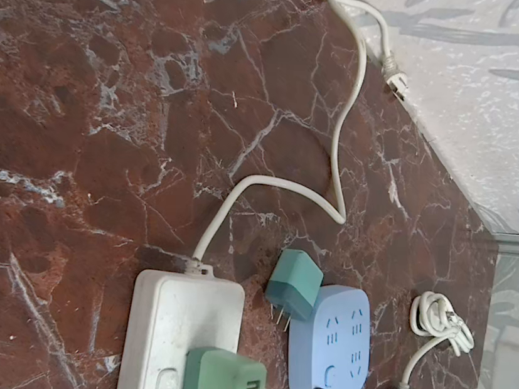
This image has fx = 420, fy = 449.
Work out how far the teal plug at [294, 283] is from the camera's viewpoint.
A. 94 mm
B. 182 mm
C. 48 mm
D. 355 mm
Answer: D
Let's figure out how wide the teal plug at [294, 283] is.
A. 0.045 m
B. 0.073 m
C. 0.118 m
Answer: A
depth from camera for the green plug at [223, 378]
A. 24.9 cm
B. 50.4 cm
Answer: A
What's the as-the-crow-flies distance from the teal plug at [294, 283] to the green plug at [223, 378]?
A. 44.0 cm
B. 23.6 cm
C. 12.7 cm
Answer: C
